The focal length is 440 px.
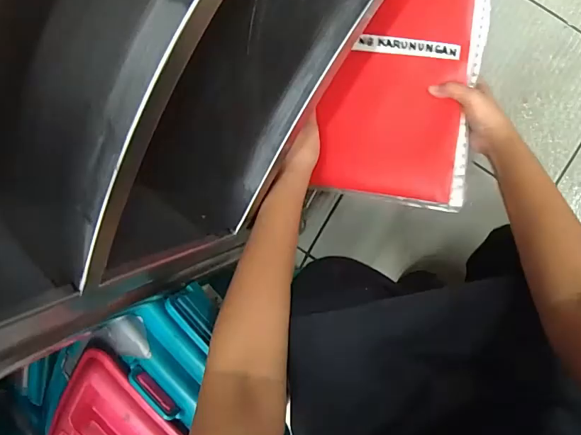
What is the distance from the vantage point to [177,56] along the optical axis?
0.219 m

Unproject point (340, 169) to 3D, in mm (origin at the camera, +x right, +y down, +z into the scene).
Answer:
(62, -61, 545)

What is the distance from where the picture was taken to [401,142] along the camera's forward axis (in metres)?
0.509

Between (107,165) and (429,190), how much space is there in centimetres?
38.0

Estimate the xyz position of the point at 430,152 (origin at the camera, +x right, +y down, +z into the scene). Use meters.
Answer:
(0.164, -0.077, 0.494)

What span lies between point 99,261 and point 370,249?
0.572 m

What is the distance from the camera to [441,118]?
484mm

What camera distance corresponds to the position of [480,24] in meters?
0.456

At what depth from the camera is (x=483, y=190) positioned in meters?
0.667

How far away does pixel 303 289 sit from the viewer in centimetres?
41.6

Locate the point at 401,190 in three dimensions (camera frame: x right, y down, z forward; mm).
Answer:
(134, -33, 516)

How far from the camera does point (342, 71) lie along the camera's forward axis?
529mm

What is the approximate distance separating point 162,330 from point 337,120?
1.063ft

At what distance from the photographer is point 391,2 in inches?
19.62

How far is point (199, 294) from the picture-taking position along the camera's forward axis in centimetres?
46.3
